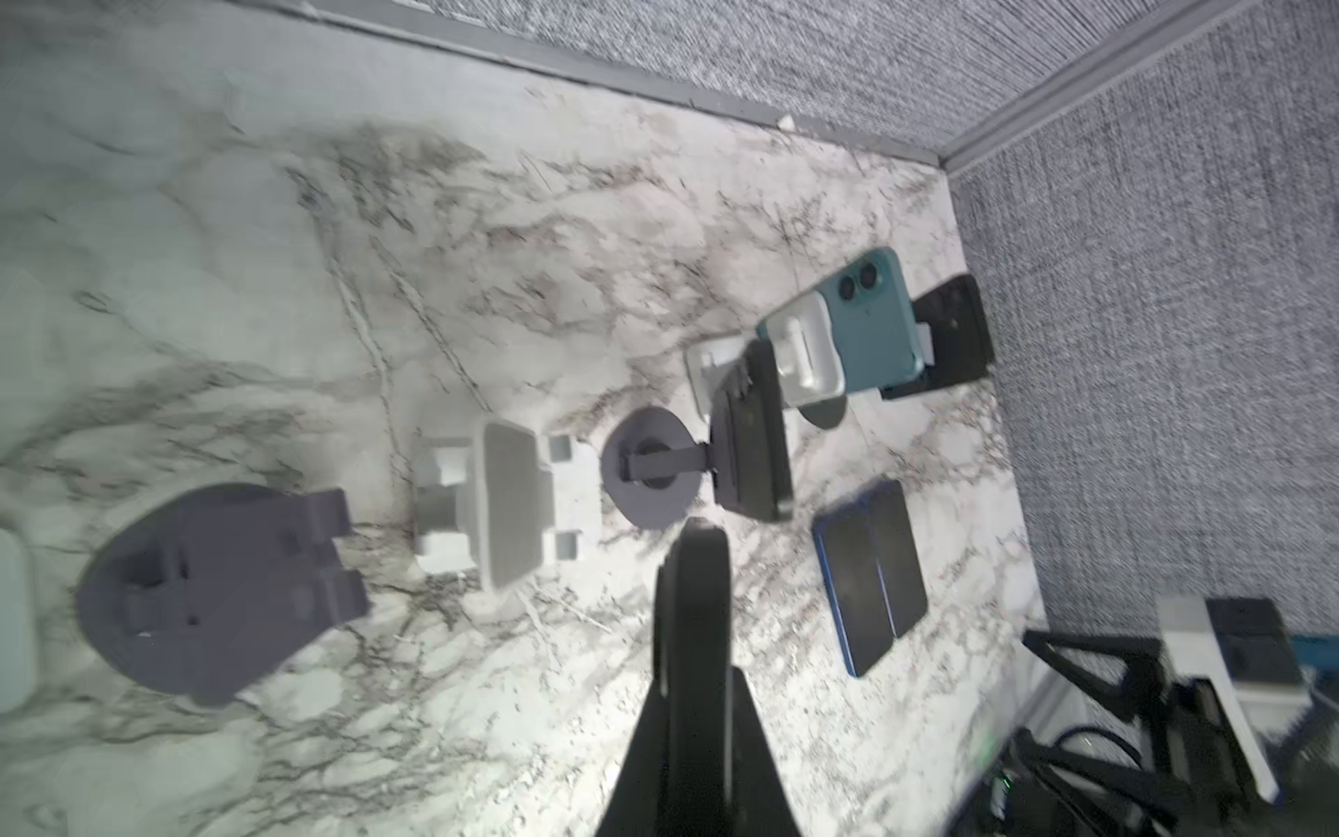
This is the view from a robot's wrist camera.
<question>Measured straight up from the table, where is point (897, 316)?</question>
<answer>17.1 cm</answer>
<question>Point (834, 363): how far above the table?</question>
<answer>12.1 cm</answer>
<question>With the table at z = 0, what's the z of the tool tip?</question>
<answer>22.3 cm</answer>
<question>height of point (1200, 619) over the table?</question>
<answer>24.3 cm</answer>
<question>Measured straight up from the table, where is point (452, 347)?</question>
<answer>0.0 cm</answer>
